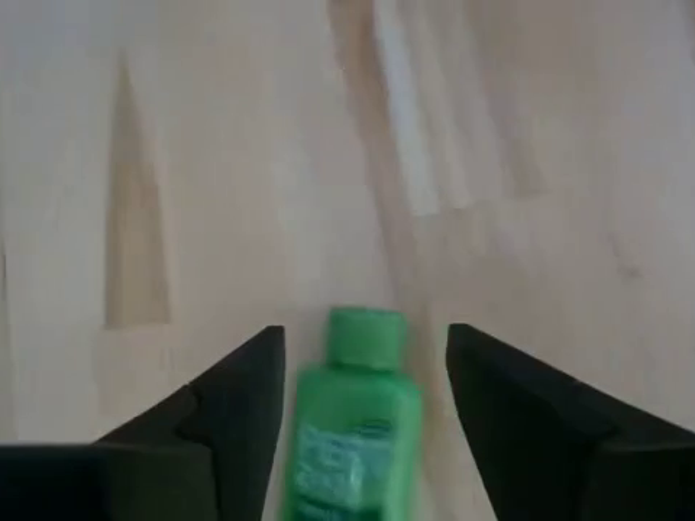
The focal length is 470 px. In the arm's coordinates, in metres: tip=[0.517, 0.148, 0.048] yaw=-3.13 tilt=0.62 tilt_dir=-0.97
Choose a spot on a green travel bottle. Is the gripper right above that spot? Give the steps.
Green travel bottle: pixel (354, 420)
Where the gripper would land: (406, 339)
Gap right in the picture ≈ -0.011 m
Gap up in the picture ≈ -0.021 m
Picture right, in the arm's axes = (cos(yaw), sin(yaw)) = (cos(-3.13), sin(-3.13)) = (-1.000, -0.012)
Picture up, in the arm's axes = (-sin(yaw), cos(yaw)) = (0.012, -1.000)
Move = gap right * picture right + gap up * picture up = -0.011 * (-1.000, -0.012) + (-0.021) * (0.012, -1.000) = (0.011, 0.021) m
New position = tip + move = (0.517, 0.148) + (0.011, 0.021) = (0.528, 0.169) m
Distance to move = sqrt(0.011^2 + 0.021^2) = 0.024 m
Lined up (within 0.02 m)? 0.024 >= 0.02, so no
